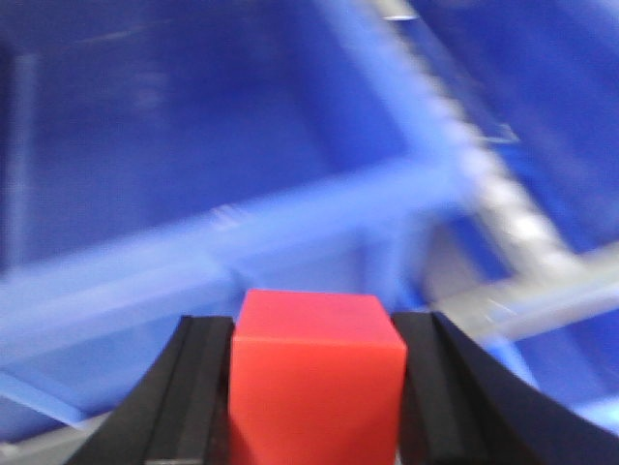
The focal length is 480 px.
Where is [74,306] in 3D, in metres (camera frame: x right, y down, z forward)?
(-0.107, 0.041, 0.222)

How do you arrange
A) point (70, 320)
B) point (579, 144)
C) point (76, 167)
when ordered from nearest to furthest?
point (70, 320) → point (579, 144) → point (76, 167)

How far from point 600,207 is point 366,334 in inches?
15.53

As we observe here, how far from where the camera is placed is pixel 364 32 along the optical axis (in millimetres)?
309

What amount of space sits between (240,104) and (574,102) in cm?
31.4

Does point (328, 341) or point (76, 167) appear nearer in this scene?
point (328, 341)

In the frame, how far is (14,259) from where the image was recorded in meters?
0.413

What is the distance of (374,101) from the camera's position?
0.965 feet

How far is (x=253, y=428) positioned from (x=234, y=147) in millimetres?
401

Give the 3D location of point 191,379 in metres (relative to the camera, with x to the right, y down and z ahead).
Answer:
(-0.021, 0.029, 0.086)

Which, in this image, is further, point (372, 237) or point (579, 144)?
point (579, 144)

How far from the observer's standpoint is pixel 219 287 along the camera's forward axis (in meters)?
0.245

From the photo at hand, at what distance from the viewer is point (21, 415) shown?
0.280 metres

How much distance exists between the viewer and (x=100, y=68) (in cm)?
55.9

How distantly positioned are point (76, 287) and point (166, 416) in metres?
0.162

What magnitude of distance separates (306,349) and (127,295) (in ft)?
0.525

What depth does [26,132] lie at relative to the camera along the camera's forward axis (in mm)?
505

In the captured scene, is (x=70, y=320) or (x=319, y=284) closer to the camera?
(x=70, y=320)

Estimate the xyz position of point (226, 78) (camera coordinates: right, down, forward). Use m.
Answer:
(-0.091, -0.153, 0.532)

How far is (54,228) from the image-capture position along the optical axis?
0.430 m

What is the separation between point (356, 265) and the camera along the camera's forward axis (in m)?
0.271

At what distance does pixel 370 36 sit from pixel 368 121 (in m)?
0.052

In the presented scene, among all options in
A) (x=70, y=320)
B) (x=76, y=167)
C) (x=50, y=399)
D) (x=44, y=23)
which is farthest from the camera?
(x=44, y=23)
